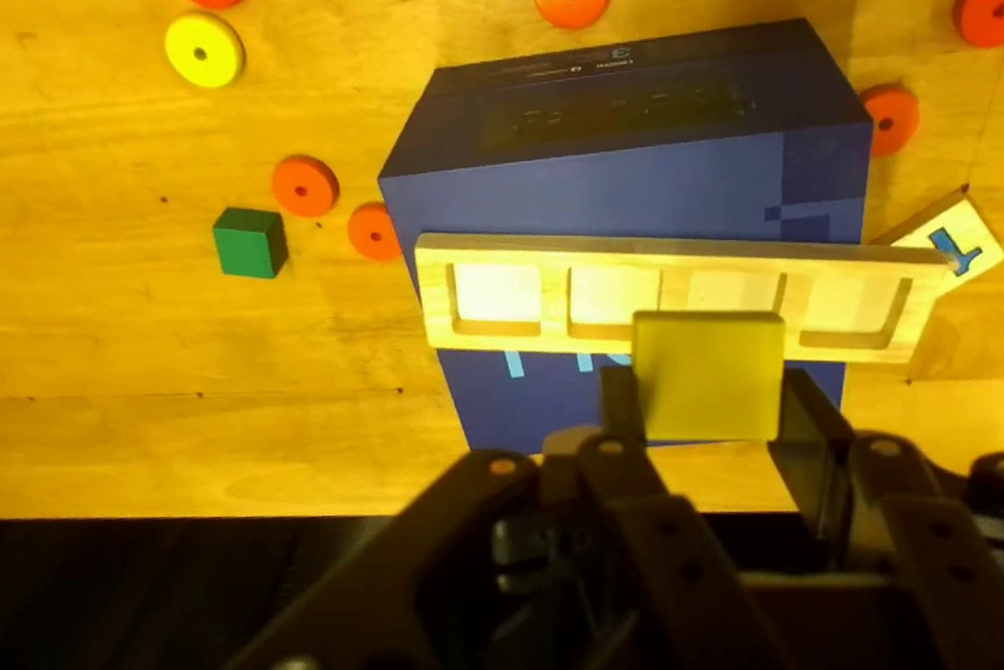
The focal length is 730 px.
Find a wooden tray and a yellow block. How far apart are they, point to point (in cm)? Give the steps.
Wooden tray: pixel (554, 297), depth ≈ 31.0 cm
Yellow block: pixel (711, 370), depth ≈ 16.2 cm
Offset across the image ≈ 4.4 cm
Depth offset = 31.0 - 16.2 = 14.8 cm
Total distance = sqrt(offset across the image^2 + depth offset^2) = sqrt(4.4^2 + 14.8^2) = 15.4 cm
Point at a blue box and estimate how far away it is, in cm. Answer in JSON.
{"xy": [622, 191], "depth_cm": 29.0}
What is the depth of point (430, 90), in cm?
36.4
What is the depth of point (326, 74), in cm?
38.9
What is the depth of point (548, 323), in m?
0.319
